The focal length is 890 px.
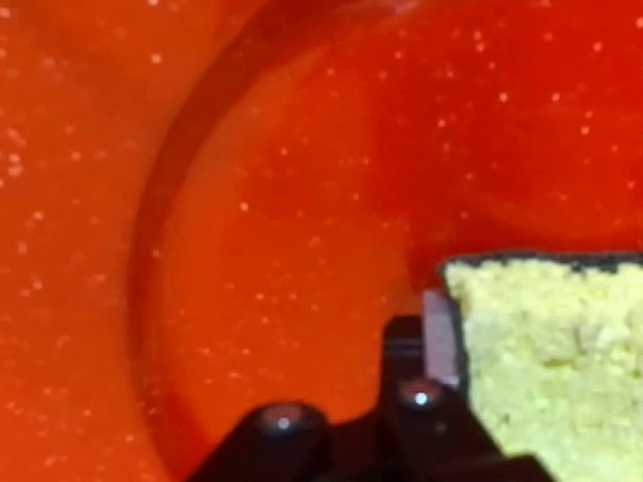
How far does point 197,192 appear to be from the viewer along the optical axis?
166 millimetres

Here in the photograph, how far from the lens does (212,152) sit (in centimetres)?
16.1

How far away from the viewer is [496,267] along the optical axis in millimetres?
145

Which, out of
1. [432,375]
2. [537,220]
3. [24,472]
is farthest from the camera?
[24,472]

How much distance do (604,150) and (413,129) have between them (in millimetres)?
33

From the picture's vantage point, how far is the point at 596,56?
5.58 inches

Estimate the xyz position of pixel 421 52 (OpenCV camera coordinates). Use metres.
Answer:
(0.017, -0.031, 0.147)

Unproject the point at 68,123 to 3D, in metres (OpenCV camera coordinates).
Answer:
(-0.041, -0.019, 0.152)

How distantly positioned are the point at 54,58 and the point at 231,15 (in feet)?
0.10

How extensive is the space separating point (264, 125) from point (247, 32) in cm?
2.0

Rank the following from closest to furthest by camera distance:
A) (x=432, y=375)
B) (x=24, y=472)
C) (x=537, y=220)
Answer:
1. (x=432, y=375)
2. (x=537, y=220)
3. (x=24, y=472)

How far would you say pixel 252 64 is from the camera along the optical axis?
14.9cm

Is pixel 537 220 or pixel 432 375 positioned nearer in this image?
pixel 432 375

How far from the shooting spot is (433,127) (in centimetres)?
15.3

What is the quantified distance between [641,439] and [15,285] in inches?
4.53

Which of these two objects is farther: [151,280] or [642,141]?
[151,280]

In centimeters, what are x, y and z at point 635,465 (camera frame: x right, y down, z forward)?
(5.5, 4.0, 15.1)

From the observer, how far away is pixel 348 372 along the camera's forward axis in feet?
0.60

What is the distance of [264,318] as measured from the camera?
0.587ft

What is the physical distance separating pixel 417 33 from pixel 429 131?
0.057ft

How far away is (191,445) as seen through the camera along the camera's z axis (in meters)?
0.19

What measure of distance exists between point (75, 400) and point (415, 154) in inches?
3.25
